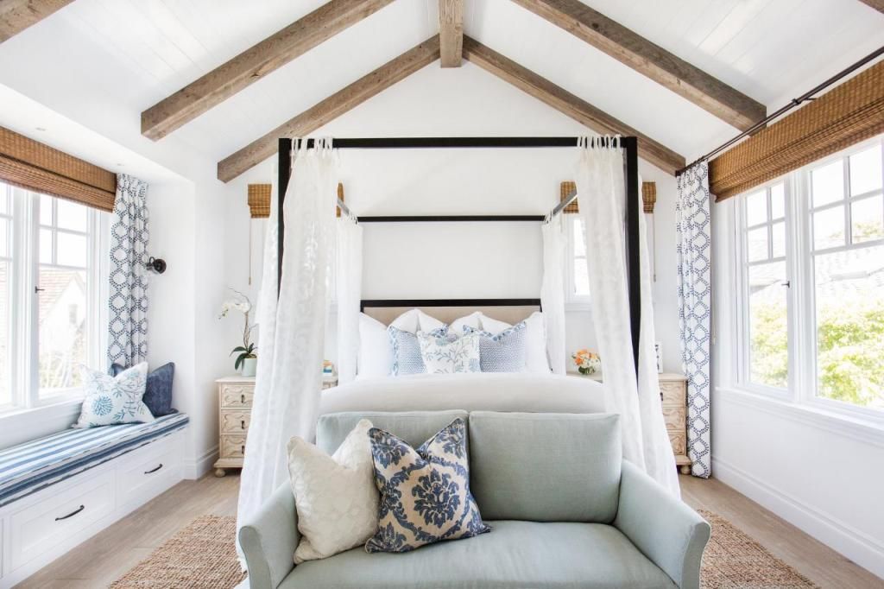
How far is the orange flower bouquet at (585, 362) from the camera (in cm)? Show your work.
Edges: (573, 362), (599, 362)
Physical span ~ 21.5 cm
Span in pixels = 599 - 573 = 26 px
Focal length ~ 470 px
Depth = focal length * physical span / span in pixels = 470 * 21.5 / 26 = 388.7 cm
